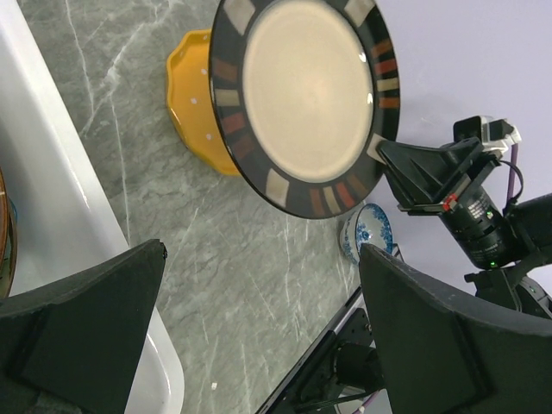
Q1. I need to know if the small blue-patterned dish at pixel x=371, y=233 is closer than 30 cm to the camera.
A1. no

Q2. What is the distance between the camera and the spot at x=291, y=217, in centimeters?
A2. 51.6

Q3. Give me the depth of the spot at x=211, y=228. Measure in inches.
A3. 16.4

